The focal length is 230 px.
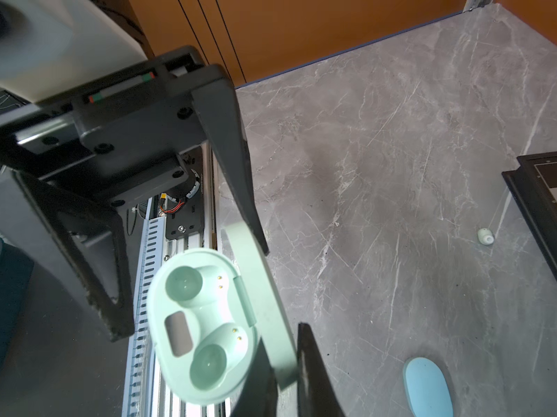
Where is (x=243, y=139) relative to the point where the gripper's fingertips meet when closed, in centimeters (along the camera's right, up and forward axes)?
(-2.0, 7.9, 1.8)

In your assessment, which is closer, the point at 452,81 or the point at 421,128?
the point at 421,128

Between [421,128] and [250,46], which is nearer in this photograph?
[421,128]

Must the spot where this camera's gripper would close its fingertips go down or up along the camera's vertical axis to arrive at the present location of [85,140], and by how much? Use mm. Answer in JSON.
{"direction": "up", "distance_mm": 75}

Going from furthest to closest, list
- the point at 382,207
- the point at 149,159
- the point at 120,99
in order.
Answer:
1. the point at 382,207
2. the point at 149,159
3. the point at 120,99

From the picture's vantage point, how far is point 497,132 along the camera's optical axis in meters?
0.377

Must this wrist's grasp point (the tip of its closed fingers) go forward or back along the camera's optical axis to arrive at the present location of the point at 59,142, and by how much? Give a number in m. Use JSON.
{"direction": "forward", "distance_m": 0.018}

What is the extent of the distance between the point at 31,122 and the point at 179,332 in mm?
109

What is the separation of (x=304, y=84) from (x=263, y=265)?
21.49 inches

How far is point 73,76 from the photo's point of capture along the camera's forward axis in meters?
0.101

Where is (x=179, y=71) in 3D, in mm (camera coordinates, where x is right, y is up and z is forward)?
(-49, 65, 118)

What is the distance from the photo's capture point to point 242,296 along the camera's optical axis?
0.108 meters

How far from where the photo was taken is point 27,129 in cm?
10.8

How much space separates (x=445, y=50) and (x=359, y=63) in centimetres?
17.9

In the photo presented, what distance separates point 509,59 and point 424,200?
358 mm

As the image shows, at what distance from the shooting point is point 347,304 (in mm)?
321

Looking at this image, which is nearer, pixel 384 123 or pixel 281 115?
pixel 384 123

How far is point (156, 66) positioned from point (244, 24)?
21.02 inches

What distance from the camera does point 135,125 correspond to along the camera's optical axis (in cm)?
11.1

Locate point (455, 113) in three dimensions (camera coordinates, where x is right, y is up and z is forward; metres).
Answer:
(0.325, 0.163, 0.410)

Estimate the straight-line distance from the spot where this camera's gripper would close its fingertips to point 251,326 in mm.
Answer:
17

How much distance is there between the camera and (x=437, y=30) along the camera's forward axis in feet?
1.691

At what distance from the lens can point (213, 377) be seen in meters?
0.100

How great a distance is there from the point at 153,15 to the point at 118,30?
1.799 ft

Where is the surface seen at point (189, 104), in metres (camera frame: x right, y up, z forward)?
(-0.043, 0.047, 0.113)

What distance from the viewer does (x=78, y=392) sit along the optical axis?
1.172ft

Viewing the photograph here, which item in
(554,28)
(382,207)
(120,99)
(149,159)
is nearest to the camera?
(120,99)
